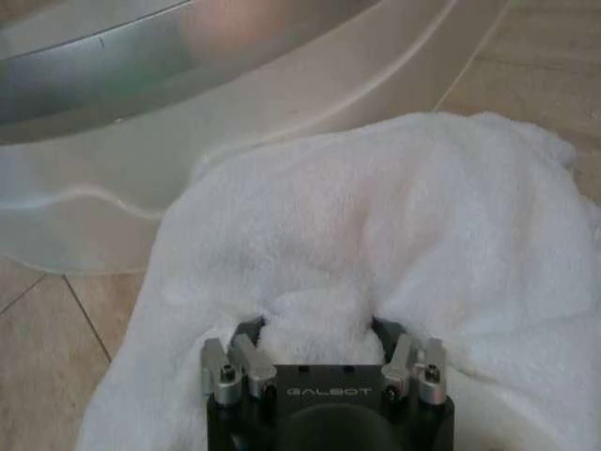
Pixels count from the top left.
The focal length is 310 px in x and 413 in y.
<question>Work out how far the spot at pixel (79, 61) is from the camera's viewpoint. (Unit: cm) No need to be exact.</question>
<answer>Somewhere near 24 cm.</answer>
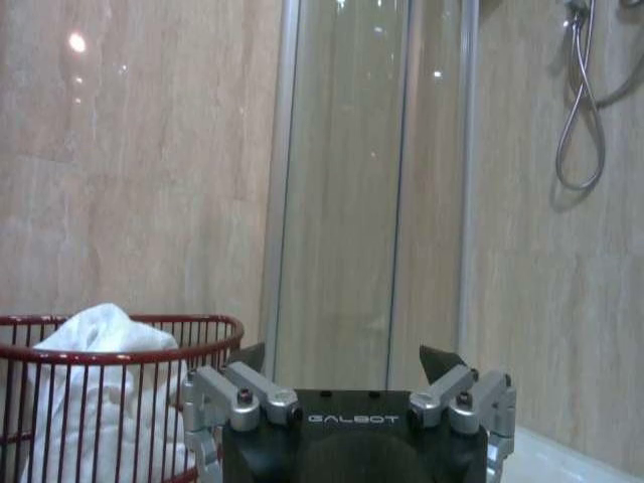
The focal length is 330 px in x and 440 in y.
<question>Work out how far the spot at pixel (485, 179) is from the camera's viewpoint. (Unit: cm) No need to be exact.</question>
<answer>Somewhere near 124 cm.</answer>
